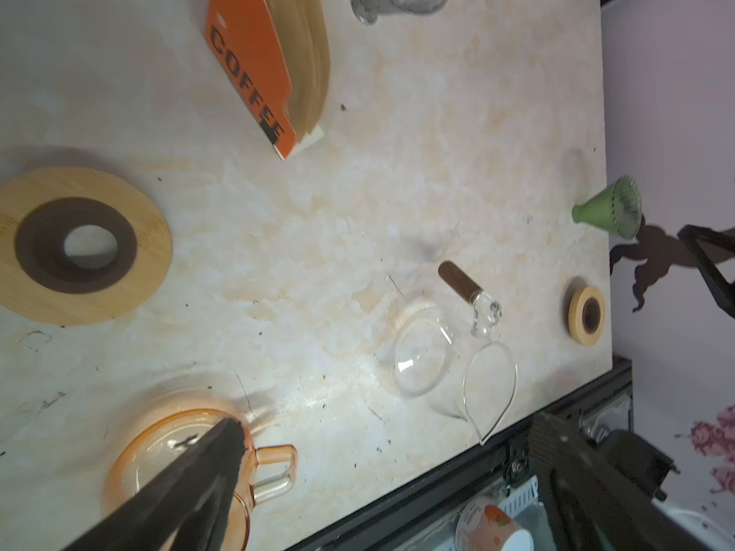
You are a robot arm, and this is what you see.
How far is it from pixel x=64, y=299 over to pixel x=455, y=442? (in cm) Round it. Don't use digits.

Forty-three centimetres.

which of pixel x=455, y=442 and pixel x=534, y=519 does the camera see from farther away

Pixel x=534, y=519.

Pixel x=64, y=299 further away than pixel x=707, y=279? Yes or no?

No.

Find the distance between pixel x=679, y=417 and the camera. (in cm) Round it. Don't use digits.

Fifty-nine centimetres.

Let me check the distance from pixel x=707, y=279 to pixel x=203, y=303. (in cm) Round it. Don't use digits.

Forty-seven centimetres.

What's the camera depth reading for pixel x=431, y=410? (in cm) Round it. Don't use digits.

Forty centimetres.

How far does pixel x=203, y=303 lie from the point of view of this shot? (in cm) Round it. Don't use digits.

Twenty-eight centimetres.

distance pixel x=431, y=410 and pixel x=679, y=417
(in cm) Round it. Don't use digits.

Fifty-eight centimetres.

